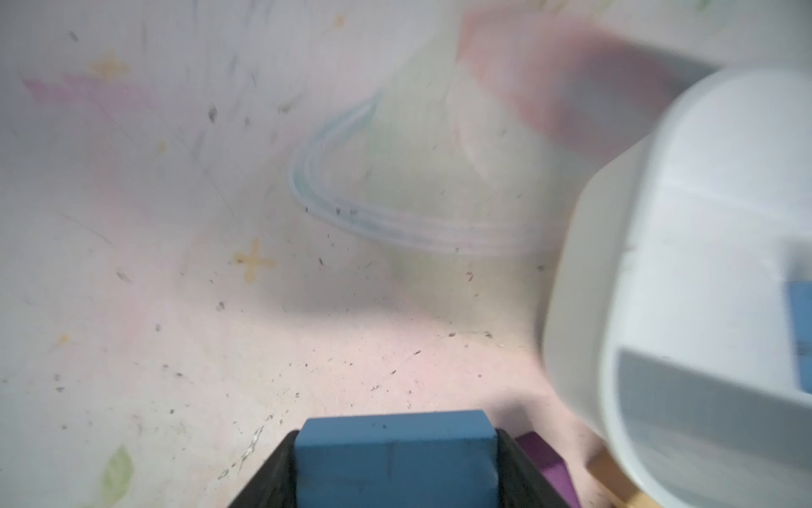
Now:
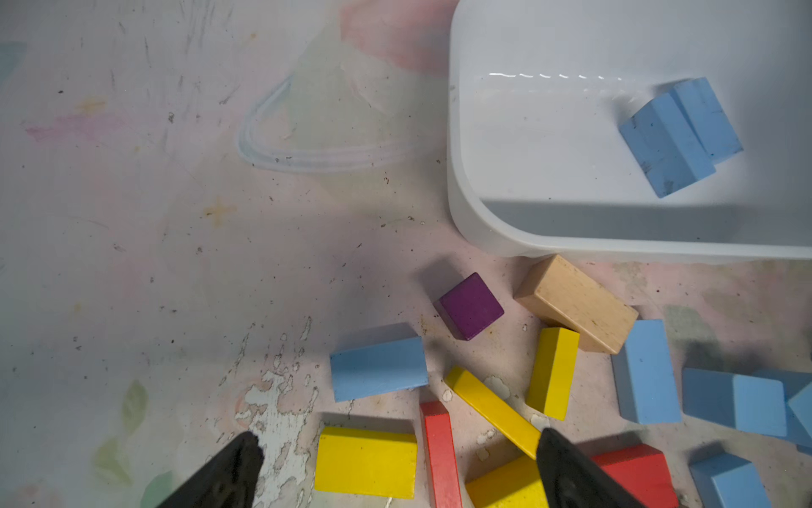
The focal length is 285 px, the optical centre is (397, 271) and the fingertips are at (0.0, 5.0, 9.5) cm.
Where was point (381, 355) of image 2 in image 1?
out of view
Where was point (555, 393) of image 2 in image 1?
out of view
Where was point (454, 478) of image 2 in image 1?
out of view
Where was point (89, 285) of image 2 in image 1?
[82, 315]
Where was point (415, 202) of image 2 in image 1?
[499, 315]
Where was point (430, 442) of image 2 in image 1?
out of view
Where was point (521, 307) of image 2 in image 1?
[591, 480]
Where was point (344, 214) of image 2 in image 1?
[406, 306]
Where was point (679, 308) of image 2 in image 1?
out of view
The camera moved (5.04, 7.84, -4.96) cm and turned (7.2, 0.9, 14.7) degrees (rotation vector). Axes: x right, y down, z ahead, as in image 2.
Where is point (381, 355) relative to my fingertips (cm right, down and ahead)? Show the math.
Same point in image 1: out of view, so can't triangulate
Depth: about 18.5 cm
Right of the camera: about -1.0 cm
Down from the camera: about 5.1 cm
Offset = (right, down, depth) - fingertips = (-1.0, 5.1, 18.5) - (0.0, 5.0, 9.5) = (-1.0, 0.1, 9.0) cm
If I closed now, would that point be between the fingertips? no
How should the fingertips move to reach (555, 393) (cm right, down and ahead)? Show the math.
Same point in image 1: out of view, so can't triangulate
Depth: about 17.2 cm
Right of the camera: about 9.6 cm
Down from the camera: about 6.8 cm
Offset = (right, down, depth) - fingertips = (9.6, 6.8, 17.2) - (0.0, 5.0, 9.5) = (9.6, 1.8, 7.7) cm
If I closed now, would that point be between the fingertips? no
